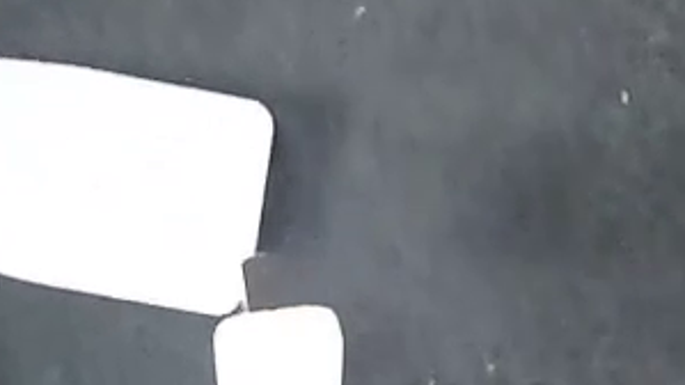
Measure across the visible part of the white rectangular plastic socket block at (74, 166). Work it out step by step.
Physical size: about 3.2 cm
Edge pixels: (52, 284), (93, 70)
Size in the image = sqrt((93 - 52)^2 + (284 - 70)^2) = 218 px
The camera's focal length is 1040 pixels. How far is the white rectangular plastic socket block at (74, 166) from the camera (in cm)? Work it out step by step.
Depth = focal length * physical size / size in the image = 1040 * 3.2 / 218 = 15.3 cm
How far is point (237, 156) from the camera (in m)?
0.153
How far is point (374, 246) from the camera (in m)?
0.174
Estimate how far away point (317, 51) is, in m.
0.157
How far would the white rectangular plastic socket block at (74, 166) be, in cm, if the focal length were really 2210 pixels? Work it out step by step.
Depth = focal length * physical size / size in the image = 2210 * 3.2 / 218 = 32.4 cm
